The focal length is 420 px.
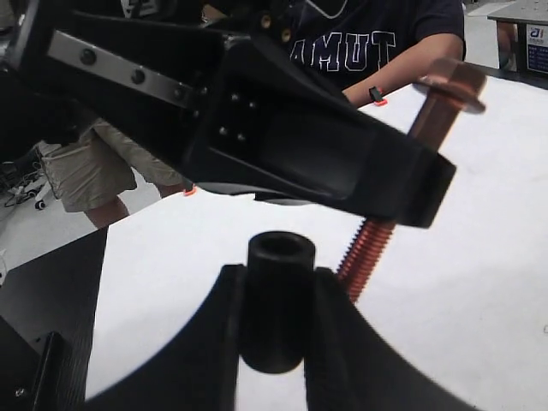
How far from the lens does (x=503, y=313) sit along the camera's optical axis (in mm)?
292

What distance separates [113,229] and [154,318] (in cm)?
25.0

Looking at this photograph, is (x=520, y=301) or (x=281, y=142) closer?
(x=281, y=142)

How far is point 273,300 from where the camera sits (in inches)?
4.08

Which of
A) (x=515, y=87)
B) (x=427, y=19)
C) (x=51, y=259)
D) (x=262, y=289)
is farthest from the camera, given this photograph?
(x=427, y=19)

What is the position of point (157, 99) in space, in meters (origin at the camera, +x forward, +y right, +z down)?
(0.123, -0.035, -0.026)

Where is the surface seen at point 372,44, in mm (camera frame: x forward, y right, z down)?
(820, 187, -277)

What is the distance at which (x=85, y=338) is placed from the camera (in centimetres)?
44.4

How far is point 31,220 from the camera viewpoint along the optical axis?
2.940 m

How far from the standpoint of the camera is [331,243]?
41.8 cm

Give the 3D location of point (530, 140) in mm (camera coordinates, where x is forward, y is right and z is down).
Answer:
(436, 262, -48)

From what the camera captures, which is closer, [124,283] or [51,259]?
[124,283]

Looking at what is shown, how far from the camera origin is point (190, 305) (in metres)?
0.423

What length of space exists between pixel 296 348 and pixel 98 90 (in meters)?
0.091

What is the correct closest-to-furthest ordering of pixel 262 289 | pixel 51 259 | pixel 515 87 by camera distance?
pixel 262 289, pixel 515 87, pixel 51 259

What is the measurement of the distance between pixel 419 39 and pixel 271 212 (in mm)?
478

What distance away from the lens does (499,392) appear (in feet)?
0.828

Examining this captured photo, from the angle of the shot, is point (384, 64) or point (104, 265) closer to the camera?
point (104, 265)

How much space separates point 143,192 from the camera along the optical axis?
2.601 meters

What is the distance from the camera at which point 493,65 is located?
646 millimetres

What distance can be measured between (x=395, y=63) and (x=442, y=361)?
59.7 cm

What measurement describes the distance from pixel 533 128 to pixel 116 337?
487mm

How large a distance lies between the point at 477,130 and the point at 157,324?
1.340 ft
